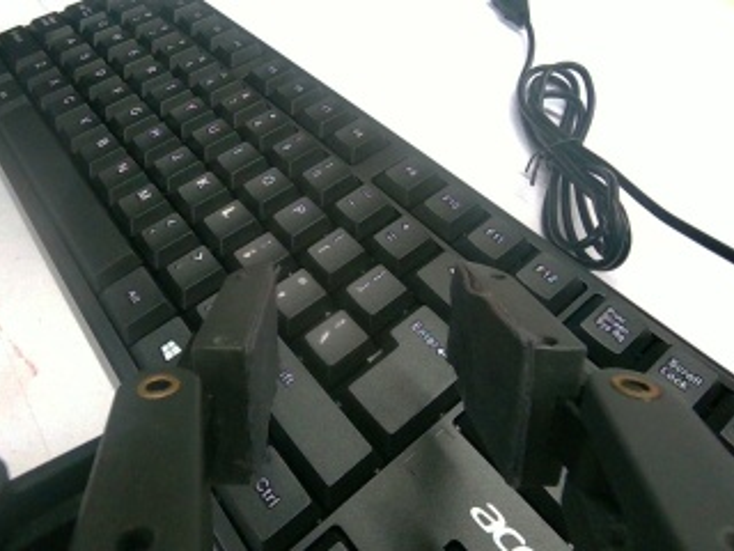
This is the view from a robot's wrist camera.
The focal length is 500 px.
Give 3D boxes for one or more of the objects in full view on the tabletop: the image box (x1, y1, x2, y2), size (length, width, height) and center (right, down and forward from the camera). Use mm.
black plastic object: [447, 262, 585, 487], [47, 14, 64], [28, 27, 119] mm

